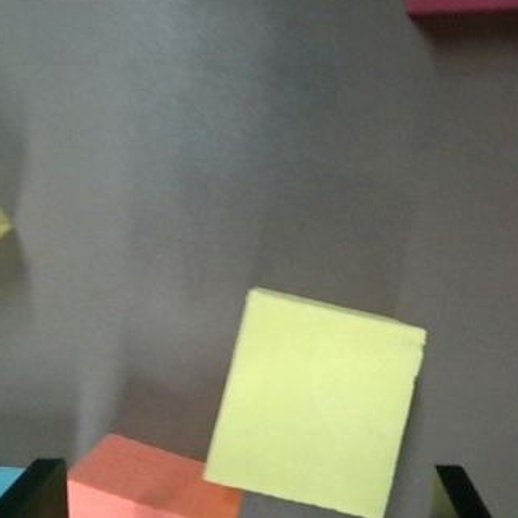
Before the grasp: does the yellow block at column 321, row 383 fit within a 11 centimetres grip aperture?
yes

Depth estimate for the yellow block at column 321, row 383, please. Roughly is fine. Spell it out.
twenty centimetres

